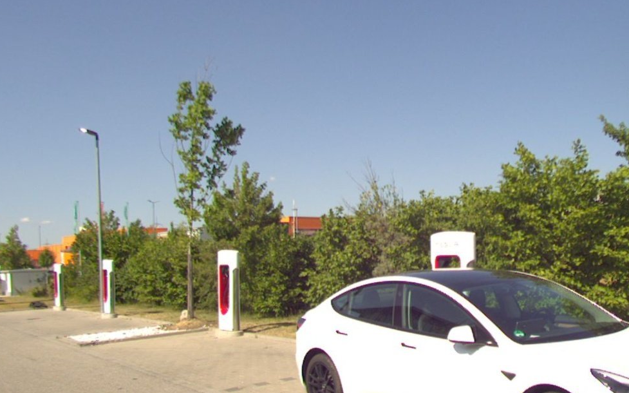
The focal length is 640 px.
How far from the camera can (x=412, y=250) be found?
12382mm

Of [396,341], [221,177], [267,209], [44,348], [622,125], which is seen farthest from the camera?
[267,209]

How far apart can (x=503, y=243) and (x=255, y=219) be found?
19193 mm

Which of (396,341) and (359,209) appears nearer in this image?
(396,341)

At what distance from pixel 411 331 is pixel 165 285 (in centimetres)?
1898

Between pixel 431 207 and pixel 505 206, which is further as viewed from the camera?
pixel 431 207

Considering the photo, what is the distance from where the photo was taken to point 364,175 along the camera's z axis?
14.2 m

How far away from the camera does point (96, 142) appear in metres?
22.8

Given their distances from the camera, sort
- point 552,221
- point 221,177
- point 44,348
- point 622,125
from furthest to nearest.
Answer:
point 221,177 → point 44,348 → point 622,125 → point 552,221

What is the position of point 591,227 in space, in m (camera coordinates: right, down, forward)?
(4.21, 0.44, 9.35)

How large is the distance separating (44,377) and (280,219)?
19672mm

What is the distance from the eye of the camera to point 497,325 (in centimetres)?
460

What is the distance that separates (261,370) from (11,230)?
171ft

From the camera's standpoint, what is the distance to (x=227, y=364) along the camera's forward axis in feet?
33.8

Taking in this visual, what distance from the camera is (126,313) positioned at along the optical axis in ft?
79.2

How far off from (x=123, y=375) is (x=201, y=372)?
1128mm

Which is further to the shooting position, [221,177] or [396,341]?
[221,177]

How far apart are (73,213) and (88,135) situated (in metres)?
63.0

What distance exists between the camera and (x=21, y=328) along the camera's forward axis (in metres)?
20.3

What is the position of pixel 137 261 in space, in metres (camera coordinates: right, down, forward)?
(-6.81, 2.51, 25.97)

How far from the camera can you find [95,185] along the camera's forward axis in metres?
22.7

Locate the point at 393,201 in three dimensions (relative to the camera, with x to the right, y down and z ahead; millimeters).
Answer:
(1712, 122, 13822)

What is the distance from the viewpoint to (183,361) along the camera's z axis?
36.0ft
